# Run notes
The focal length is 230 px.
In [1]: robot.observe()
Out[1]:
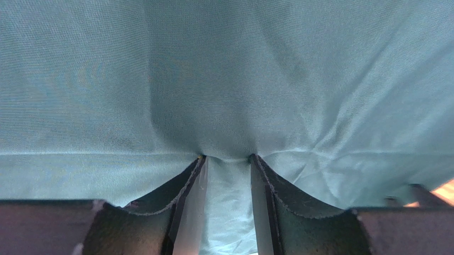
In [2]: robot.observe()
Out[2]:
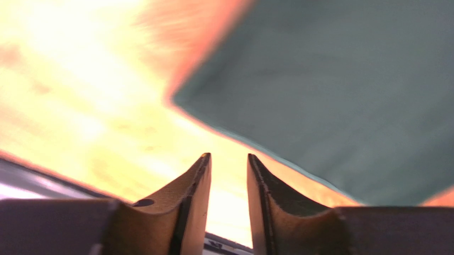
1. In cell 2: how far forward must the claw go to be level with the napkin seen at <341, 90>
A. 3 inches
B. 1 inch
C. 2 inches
A. 3 inches
